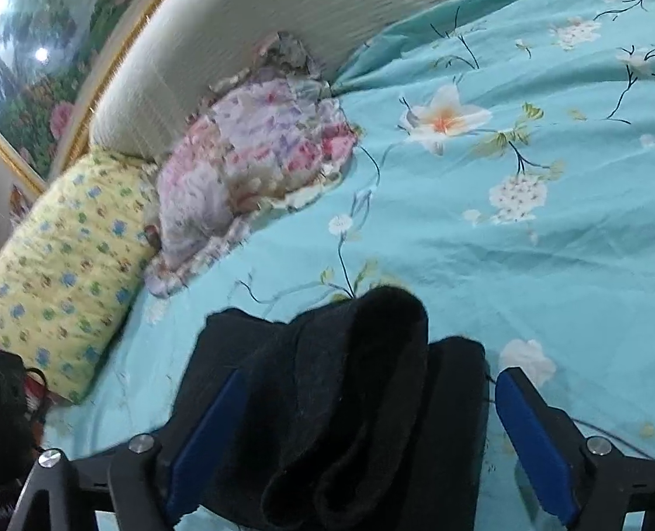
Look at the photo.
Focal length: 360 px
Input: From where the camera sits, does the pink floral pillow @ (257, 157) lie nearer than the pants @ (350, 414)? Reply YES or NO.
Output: NO.
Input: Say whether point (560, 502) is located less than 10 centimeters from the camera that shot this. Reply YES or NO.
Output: YES.
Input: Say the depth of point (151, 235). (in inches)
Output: 26.4 inches.
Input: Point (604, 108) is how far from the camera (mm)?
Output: 195 millimeters.
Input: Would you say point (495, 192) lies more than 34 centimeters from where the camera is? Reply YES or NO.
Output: NO.
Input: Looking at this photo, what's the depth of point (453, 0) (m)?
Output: 0.384 meters.
